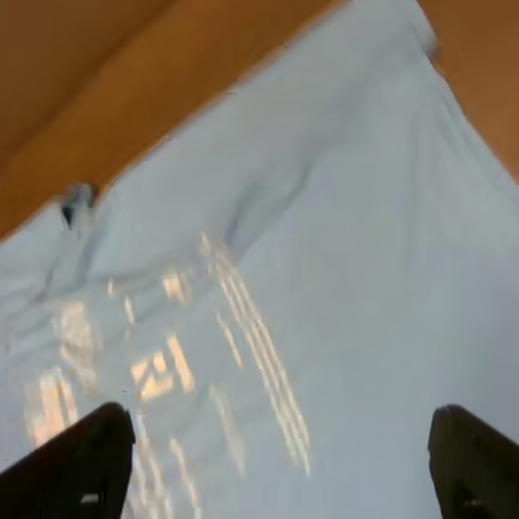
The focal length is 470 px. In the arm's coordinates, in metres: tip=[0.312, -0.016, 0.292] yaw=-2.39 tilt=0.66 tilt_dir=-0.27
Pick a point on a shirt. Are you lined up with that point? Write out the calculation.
Shirt: at (299, 290)
Going straight down, the gripper lands at: (423, 343)
Gap right in the image ~ -0.108 m
Gap up in the image ~ 0.043 m
Image right, in the arm's axes = (cos(yaw), sin(yaw)) = (cos(-2.39), sin(-2.39)) = (-0.731, -0.683)
Image up, in the arm's axes = (-sin(yaw), cos(yaw)) = (0.683, -0.731)
Move = gap right * image right + gap up * image up = -0.108 * (-0.731, -0.683) + 0.043 * (0.683, -0.731) = (0.108, 0.042) m
New position = tip + move = (0.312, -0.016) + (0.108, 0.042) = (0.420, 0.026) m
Distance to move = sqrt(0.108**2 + 0.042**2) = 0.116 m
Lined up (within 0.02 m)? 0.116 >= 0.02, so no
